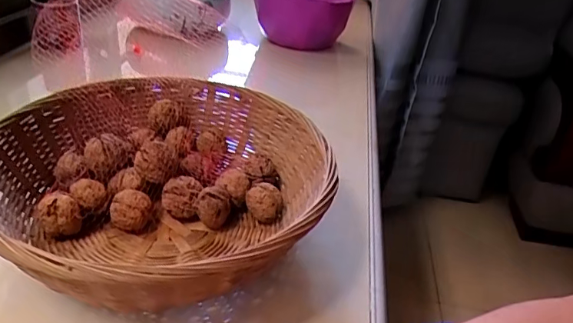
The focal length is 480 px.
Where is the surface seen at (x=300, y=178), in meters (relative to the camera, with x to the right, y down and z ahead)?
(0.013, 0.015, 0.424)

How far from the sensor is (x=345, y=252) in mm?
408

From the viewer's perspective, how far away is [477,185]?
1.467 metres

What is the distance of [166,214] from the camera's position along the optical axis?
0.403m

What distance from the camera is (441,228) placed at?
1353 mm

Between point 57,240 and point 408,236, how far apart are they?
1059 mm

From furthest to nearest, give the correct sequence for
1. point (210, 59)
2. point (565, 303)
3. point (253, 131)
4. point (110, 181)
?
point (210, 59) > point (253, 131) > point (110, 181) > point (565, 303)

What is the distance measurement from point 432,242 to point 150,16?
0.925m

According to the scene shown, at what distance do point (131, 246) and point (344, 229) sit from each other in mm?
183

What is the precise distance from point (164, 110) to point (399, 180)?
3.096 ft

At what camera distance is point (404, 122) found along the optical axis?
1.221m

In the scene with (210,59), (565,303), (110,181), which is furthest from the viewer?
(210,59)

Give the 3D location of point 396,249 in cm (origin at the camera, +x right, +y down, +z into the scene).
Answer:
(28.4, 22.7, 123.1)

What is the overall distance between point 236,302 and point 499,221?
123.3 centimetres

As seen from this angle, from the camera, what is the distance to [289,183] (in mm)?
436

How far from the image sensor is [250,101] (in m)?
0.478

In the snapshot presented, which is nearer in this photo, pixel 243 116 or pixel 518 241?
pixel 243 116

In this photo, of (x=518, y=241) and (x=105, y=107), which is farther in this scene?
(x=518, y=241)

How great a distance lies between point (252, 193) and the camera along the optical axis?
0.404 meters

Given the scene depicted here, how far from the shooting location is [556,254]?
1326 millimetres

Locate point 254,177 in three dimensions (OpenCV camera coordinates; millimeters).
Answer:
(-28, 14, 426)

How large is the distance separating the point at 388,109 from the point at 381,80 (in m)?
0.073
